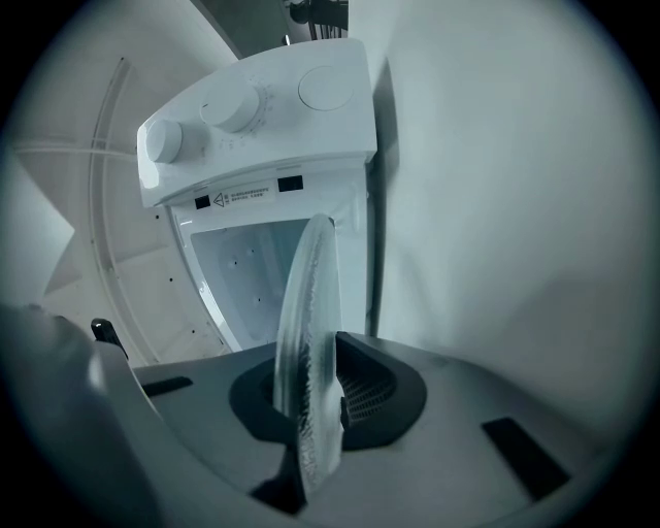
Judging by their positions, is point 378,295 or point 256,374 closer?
point 256,374

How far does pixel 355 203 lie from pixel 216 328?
279 millimetres

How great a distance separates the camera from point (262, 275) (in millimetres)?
368

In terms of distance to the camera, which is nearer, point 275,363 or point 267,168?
point 275,363

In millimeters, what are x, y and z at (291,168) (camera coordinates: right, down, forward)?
(-32, -73, 111)

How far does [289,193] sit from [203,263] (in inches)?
5.94

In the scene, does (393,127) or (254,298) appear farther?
(254,298)

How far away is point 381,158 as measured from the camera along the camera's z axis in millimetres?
127

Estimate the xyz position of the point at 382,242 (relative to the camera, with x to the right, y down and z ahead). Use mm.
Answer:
(53, -18, 159)

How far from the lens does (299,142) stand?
84mm

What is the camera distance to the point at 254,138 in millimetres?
82

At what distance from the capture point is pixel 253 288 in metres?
0.325

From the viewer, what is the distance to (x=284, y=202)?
0.131 m

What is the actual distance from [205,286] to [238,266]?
4.09 inches

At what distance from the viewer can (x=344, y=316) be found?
17.6cm

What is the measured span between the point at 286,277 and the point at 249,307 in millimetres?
173

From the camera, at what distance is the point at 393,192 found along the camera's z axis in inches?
4.44

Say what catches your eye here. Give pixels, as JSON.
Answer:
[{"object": "plate", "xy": [309, 298]}]
